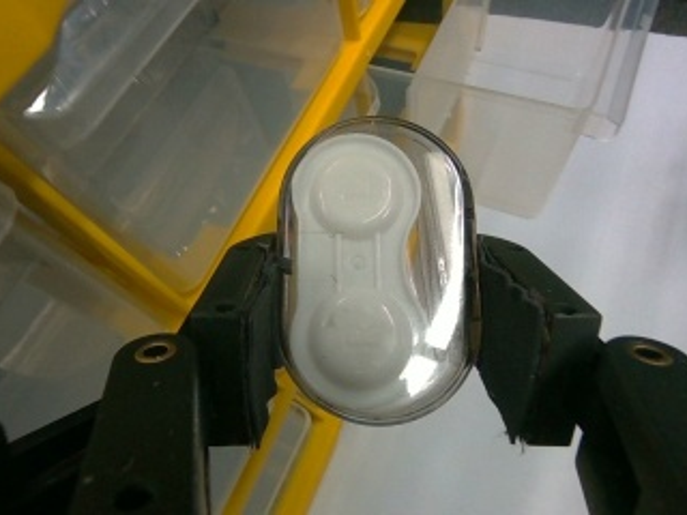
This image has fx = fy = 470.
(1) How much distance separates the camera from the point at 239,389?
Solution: Approx. 2.8 inches
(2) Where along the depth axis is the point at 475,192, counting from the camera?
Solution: Approx. 9.6 inches
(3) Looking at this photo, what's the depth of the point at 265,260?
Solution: Approx. 3.3 inches
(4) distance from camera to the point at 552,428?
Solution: Approx. 2.9 inches
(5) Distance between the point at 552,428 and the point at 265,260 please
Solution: Approx. 2.2 inches
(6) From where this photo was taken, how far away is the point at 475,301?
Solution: Approx. 3.4 inches
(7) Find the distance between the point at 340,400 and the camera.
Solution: Approx. 3.1 inches
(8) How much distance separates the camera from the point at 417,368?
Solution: Approx. 3.2 inches
